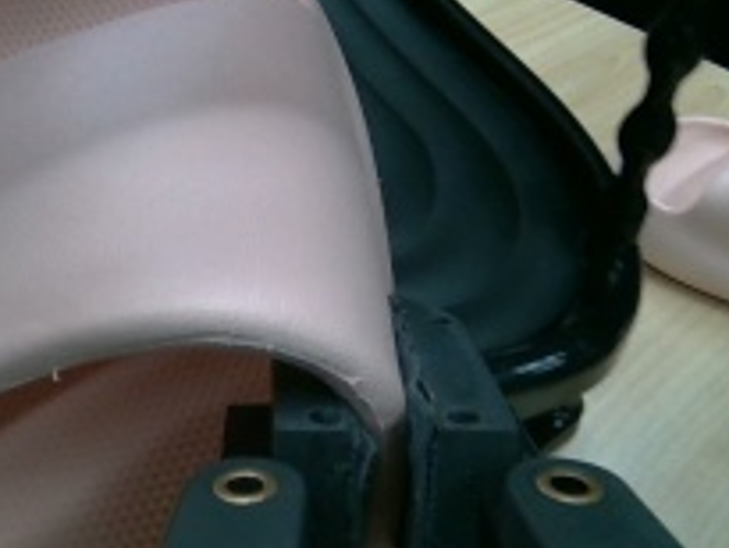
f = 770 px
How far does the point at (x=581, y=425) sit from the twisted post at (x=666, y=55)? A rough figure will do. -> 0.16m
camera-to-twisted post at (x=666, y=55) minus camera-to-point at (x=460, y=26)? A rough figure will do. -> -0.05m
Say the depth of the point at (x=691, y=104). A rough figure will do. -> 0.49m
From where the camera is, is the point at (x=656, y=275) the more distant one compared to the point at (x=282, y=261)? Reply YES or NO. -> YES
